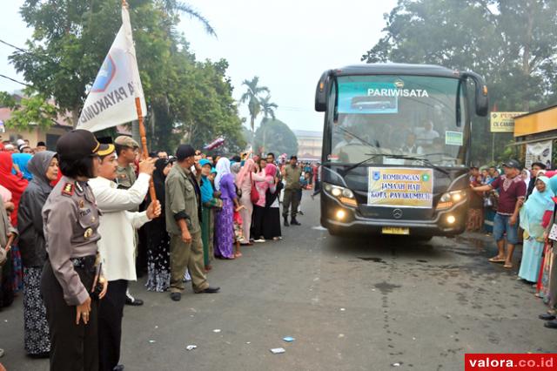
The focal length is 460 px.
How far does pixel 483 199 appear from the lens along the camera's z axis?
1183 centimetres

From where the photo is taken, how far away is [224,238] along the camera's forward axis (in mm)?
8078

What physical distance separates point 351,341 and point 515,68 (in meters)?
29.5

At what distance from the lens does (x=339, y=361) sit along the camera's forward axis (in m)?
3.93

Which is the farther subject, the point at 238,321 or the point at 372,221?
the point at 372,221

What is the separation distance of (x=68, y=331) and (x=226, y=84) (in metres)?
37.5

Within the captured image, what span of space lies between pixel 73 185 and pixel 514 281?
6.45 metres

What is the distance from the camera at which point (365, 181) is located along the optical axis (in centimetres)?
780

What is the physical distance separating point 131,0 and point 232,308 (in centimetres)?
1325

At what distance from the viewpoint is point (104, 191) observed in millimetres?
3309

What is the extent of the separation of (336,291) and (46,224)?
4186 mm

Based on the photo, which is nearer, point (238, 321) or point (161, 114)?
point (238, 321)

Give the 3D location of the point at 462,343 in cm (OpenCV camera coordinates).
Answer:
(174, 149, 438)

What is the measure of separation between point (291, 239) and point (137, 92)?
22.8 ft

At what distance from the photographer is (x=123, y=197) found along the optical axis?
334 centimetres

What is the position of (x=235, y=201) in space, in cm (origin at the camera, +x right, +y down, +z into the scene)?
(-79, 29, 849)

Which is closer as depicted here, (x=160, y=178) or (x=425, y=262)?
(x=160, y=178)

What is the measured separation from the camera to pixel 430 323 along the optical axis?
16.1 feet

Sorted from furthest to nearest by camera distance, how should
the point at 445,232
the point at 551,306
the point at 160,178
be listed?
the point at 445,232, the point at 160,178, the point at 551,306

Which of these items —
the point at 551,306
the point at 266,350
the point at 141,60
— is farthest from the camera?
the point at 141,60

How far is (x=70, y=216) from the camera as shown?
2.60m

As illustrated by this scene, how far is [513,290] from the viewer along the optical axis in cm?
638

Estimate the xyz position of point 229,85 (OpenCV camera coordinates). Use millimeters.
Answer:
(-4234, -8581, 40000)
